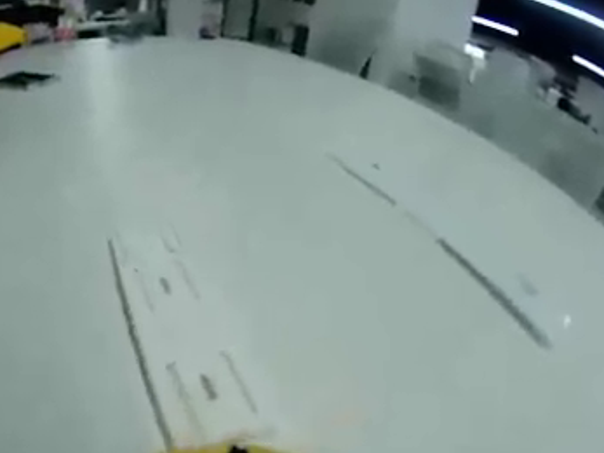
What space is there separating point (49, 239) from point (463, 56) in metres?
2.761

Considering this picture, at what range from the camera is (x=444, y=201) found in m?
0.367

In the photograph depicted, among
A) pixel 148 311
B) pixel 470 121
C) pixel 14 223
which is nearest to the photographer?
pixel 148 311

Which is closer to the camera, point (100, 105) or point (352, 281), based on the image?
point (352, 281)

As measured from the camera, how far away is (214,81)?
657 mm

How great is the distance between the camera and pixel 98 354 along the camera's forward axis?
128mm

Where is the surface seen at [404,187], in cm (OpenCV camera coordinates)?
(10.6, -4.2, 36.7)

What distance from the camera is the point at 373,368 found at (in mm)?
161

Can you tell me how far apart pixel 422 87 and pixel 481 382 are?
2.675 meters

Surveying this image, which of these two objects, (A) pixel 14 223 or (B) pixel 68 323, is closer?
(B) pixel 68 323

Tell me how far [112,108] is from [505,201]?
20.94 inches

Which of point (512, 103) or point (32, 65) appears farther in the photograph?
point (512, 103)

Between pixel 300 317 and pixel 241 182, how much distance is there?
14.8cm

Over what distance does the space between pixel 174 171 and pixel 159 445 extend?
0.741ft

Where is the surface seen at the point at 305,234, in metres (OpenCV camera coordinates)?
(0.002, 0.005, 0.245)

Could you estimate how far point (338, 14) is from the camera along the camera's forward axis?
297.6 centimetres

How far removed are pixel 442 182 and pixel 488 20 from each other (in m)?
5.662

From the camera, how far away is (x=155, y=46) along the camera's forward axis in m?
1.174

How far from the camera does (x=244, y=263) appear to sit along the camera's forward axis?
0.204 meters

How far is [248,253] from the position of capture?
212 mm

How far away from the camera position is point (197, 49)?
1166mm

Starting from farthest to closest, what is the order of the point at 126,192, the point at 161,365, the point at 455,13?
the point at 455,13 > the point at 126,192 > the point at 161,365

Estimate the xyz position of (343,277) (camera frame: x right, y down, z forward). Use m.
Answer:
(0.025, 0.030, 0.215)
